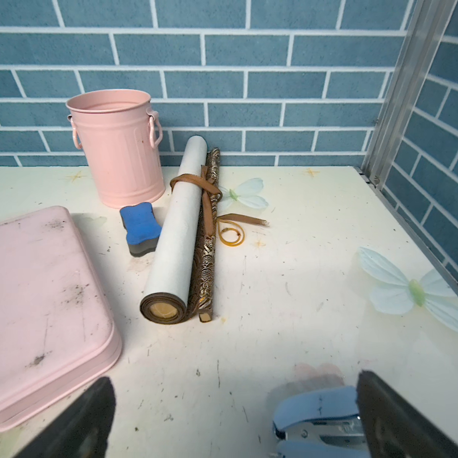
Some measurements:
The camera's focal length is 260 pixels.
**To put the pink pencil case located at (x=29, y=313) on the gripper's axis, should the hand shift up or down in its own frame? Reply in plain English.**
Move down.

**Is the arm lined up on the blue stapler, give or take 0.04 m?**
no

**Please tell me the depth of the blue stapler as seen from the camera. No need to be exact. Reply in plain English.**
The depth of the blue stapler is 0.16 m.

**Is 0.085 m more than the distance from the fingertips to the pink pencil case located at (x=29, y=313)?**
no

